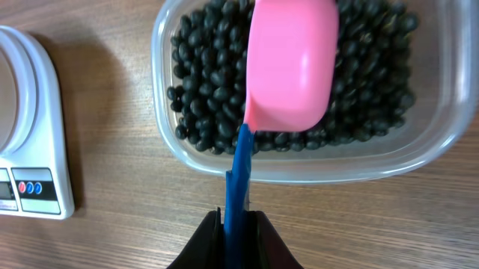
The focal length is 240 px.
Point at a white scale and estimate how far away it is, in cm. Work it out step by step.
Position in the image: (35, 187)
Edges: (37, 41), (37, 217)
Apparent size = 217 - 41 = 176 px
Actual size ≈ 19.9 cm
Distance from the camera = focal length × actual size / apparent size = 240 × 19.9 / 176 = 27.1 cm
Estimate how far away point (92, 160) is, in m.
0.27
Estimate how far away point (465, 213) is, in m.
0.16
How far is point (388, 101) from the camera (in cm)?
14.2
